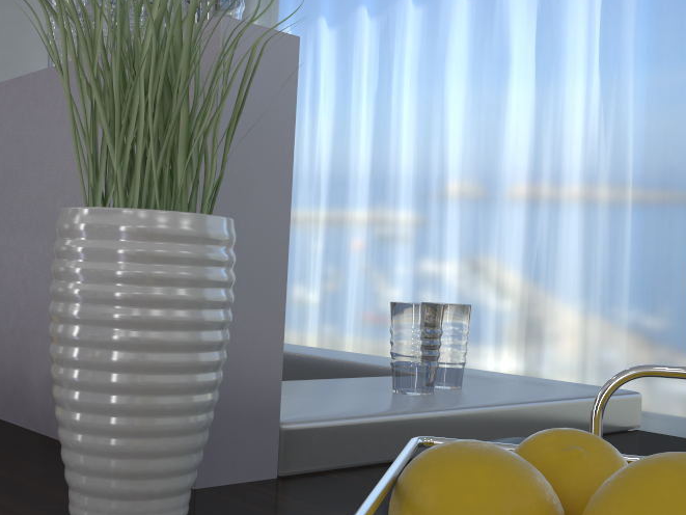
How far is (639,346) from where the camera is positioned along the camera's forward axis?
3741 mm

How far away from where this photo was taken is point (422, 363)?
1.20 m

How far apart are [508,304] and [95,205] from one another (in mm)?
3622

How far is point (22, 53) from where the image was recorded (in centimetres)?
512

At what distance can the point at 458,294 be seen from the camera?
171 inches

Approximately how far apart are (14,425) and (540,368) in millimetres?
3224

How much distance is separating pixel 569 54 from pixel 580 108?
0.28 metres

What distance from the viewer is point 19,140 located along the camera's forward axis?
3.86 feet

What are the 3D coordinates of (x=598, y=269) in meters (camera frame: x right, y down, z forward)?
(1.05, 0.05, 3.86)

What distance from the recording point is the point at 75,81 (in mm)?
1072

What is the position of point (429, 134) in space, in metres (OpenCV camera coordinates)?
(0.43, -0.61, 4.58)

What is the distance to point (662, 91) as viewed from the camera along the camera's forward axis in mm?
3687

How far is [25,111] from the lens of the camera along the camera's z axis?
1.17 meters

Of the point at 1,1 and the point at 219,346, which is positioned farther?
the point at 1,1

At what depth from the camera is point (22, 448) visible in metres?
0.99

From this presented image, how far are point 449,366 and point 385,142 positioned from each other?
359 centimetres

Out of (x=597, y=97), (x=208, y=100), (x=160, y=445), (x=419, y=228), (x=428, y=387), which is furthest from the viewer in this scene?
(x=419, y=228)

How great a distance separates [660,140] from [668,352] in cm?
83

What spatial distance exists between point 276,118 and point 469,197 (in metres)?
3.49

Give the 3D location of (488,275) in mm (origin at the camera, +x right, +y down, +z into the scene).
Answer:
(670, 83, 4299)

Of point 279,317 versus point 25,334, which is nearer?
point 279,317

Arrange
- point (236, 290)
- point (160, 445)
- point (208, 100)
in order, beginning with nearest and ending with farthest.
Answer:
point (160, 445), point (208, 100), point (236, 290)

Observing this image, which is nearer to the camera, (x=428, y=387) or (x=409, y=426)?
(x=409, y=426)
